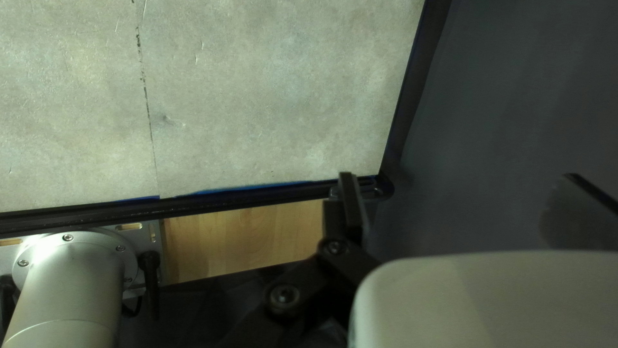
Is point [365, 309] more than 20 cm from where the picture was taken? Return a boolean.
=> false
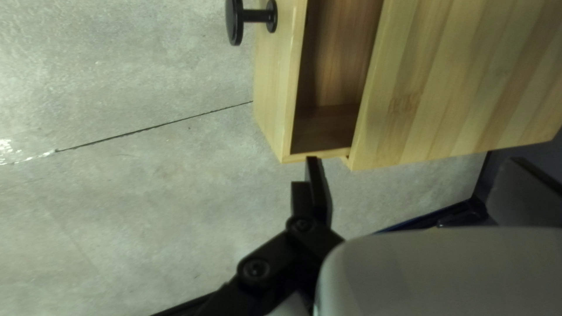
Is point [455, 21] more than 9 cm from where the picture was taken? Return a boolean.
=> true
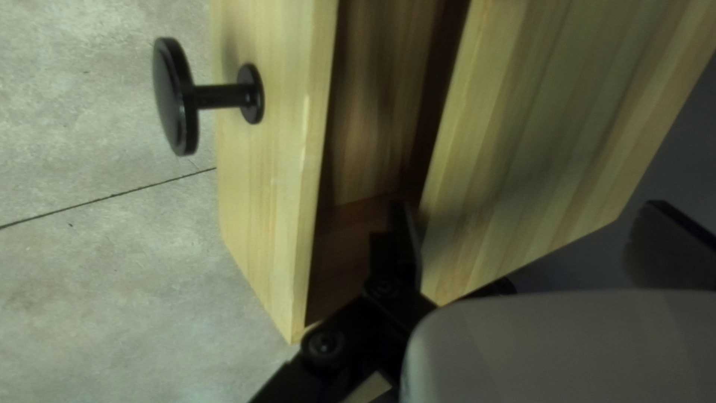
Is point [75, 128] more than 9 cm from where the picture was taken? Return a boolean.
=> true
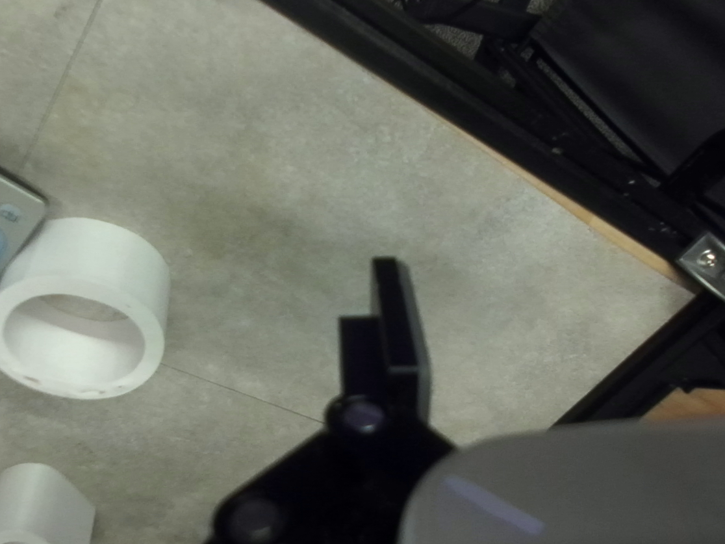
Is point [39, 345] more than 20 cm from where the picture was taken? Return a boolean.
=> true
